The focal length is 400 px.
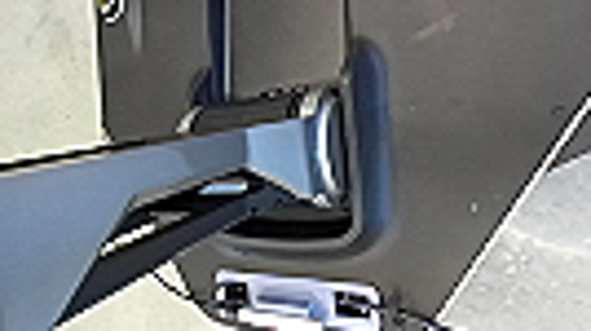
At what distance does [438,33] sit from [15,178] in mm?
376

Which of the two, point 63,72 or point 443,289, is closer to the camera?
point 443,289

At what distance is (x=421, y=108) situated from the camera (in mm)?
400

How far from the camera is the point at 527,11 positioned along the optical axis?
366 mm

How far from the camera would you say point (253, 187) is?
32.3 cm

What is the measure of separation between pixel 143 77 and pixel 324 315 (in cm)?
41.9

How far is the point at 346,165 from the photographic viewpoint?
403mm

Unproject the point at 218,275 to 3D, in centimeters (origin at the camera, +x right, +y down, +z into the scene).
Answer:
(-10.6, 15.1, 53.8)

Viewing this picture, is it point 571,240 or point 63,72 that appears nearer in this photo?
point 571,240

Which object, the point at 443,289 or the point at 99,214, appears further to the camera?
the point at 443,289

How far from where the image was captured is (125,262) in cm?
20.3

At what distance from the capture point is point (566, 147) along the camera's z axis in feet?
1.315

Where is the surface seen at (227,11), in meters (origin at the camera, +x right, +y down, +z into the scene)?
(-0.095, -0.215, 0.549)

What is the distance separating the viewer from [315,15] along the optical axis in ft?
1.595

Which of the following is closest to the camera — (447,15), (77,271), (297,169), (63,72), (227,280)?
(77,271)

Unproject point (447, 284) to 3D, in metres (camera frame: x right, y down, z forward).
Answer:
(0.149, 0.117, 0.396)

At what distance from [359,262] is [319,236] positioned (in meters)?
0.051

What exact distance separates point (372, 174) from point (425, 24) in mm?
157

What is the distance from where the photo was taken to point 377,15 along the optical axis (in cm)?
41.8

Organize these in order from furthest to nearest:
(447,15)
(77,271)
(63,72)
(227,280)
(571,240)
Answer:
(63,72), (571,240), (227,280), (447,15), (77,271)

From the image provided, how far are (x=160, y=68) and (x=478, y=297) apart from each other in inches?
25.49

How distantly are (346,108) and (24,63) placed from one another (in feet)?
3.780

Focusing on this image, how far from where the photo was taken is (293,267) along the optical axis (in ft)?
1.560
